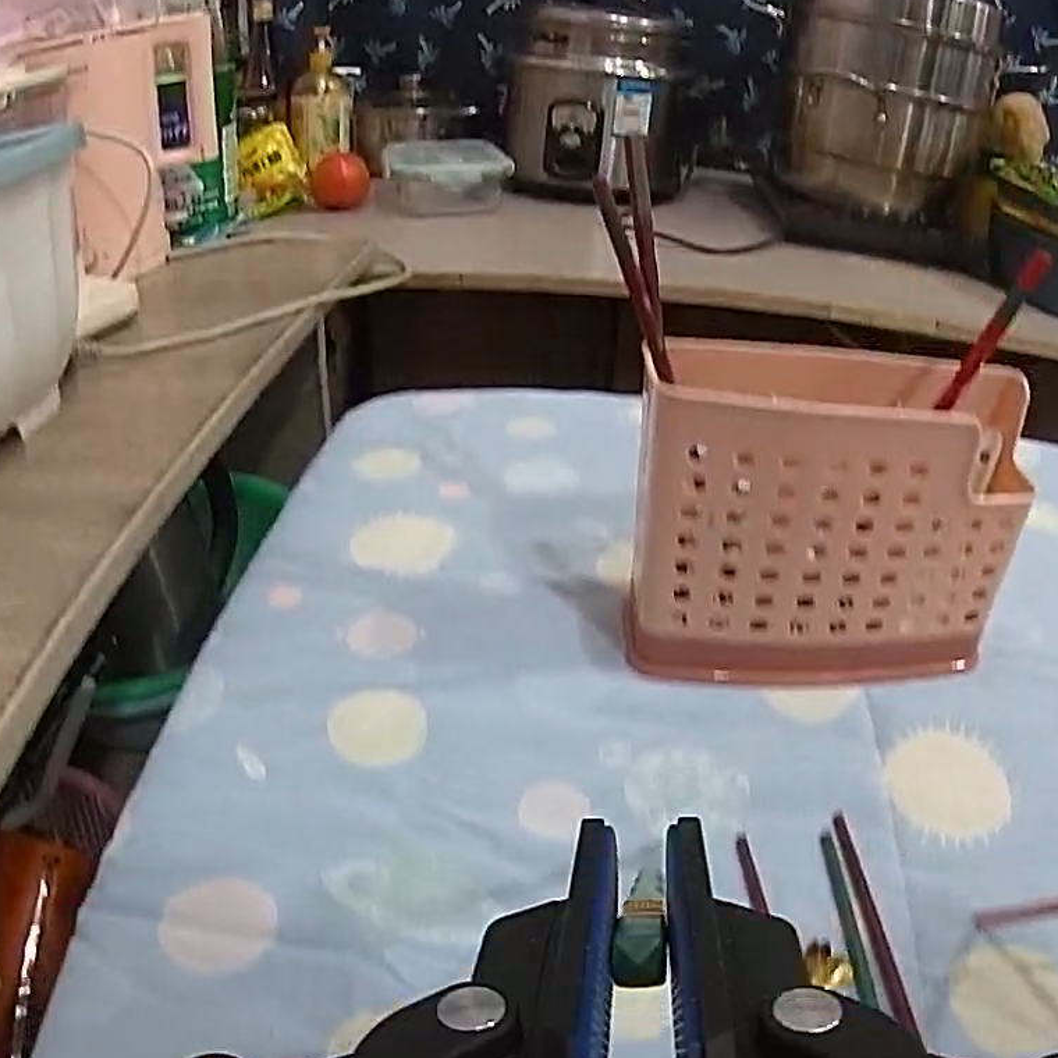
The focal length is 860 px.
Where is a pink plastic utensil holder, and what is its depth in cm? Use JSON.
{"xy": [819, 539], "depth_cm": 36.4}
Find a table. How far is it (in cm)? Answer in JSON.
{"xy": [414, 720], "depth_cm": 37.4}
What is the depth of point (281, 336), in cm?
54.6
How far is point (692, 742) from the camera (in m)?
0.378
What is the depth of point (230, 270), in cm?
65.6
